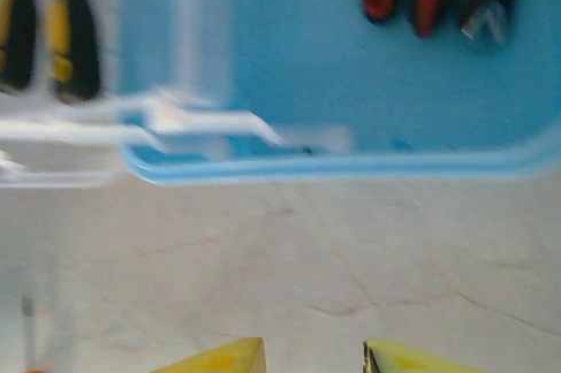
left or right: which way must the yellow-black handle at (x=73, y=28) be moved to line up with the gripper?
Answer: right
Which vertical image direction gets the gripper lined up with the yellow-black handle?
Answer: up
